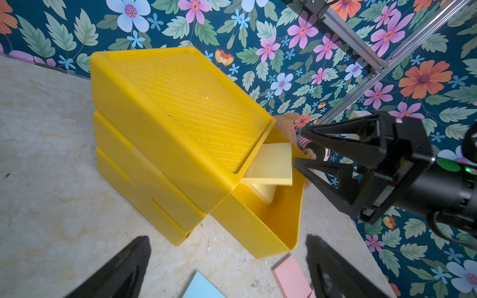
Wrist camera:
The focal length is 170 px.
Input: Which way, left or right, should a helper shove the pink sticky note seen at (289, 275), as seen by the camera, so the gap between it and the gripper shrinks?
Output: Left.
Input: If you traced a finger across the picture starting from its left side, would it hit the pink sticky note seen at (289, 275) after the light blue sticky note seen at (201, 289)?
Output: Yes.
